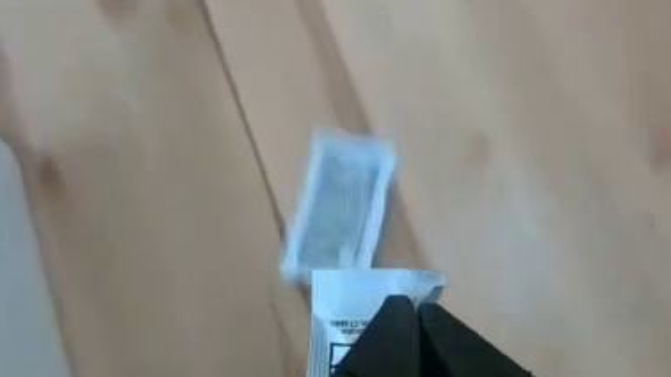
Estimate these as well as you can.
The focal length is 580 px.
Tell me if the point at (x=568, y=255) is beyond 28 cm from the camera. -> No
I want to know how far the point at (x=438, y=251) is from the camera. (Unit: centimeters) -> Roughly 20.5 cm
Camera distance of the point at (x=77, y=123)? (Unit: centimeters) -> Roughly 24.2 cm
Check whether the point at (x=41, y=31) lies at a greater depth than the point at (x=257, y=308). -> Yes
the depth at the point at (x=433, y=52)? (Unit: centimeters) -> Roughly 22.5 cm
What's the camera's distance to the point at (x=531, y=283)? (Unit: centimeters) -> Roughly 19.6 cm
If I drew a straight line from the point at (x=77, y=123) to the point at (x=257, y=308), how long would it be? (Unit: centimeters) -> Roughly 10.8 cm
